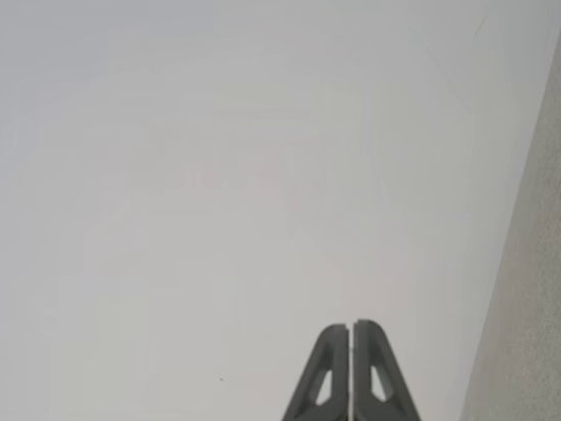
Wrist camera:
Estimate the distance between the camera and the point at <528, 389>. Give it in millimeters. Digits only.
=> 327
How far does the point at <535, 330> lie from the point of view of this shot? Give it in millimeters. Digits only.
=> 323
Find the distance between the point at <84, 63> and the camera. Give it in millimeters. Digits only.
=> 503
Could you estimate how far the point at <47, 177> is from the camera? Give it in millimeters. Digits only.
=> 547
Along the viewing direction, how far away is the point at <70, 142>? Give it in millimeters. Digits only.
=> 532
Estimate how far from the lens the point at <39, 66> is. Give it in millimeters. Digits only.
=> 504
